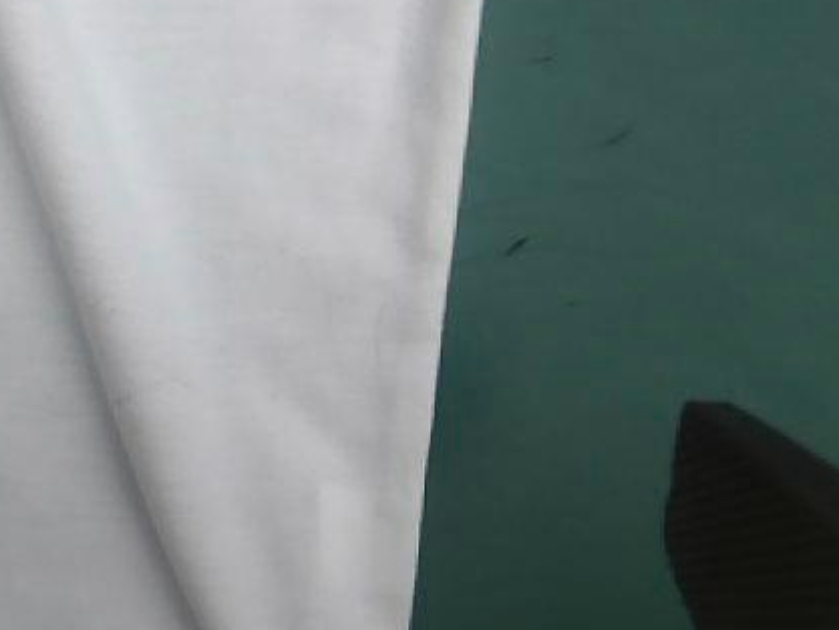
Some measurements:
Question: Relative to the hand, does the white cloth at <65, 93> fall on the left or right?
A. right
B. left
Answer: B

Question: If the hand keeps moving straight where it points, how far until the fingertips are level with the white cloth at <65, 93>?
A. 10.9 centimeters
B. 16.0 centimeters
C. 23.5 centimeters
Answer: A

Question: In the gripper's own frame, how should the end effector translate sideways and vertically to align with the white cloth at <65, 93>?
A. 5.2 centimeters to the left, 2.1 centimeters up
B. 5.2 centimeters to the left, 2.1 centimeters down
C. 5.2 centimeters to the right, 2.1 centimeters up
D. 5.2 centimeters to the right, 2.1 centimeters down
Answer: A

